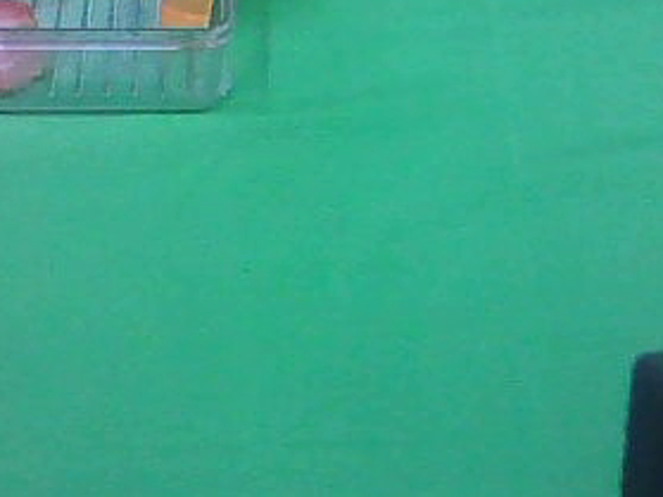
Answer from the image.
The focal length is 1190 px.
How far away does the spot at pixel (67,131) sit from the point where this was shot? ~44.6cm
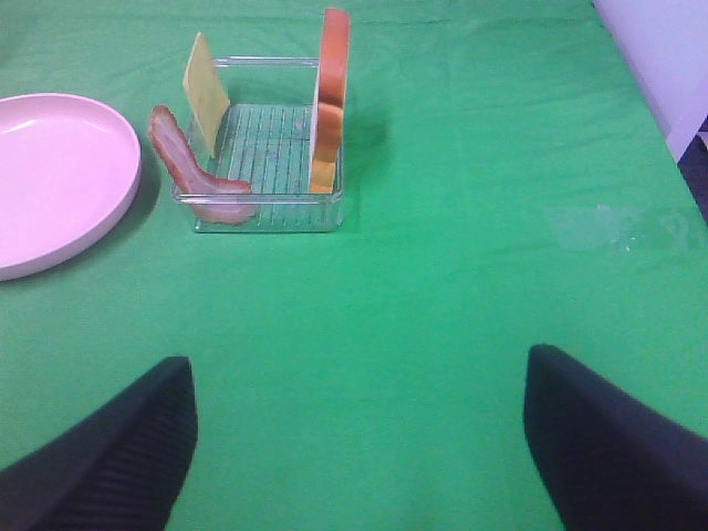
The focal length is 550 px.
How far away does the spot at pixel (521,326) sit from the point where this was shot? ~40.5cm
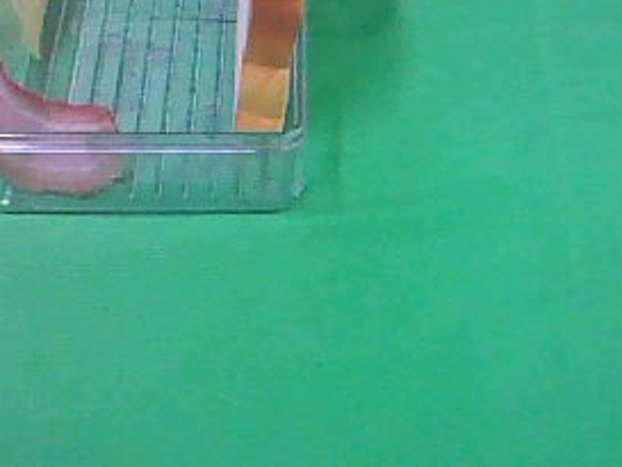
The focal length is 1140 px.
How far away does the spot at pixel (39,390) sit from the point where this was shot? ~40.8cm
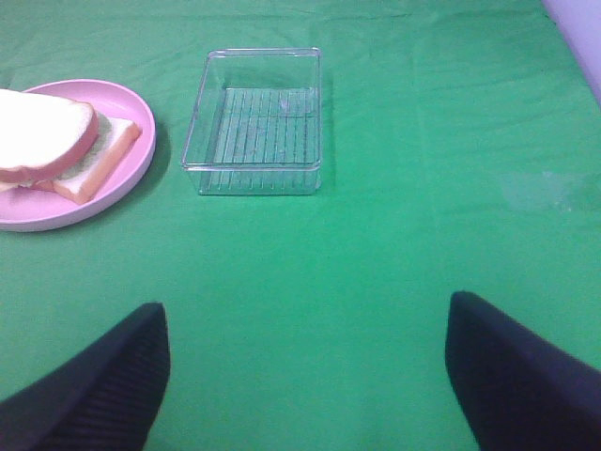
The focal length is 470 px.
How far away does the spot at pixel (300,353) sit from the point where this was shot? ~36.3cm
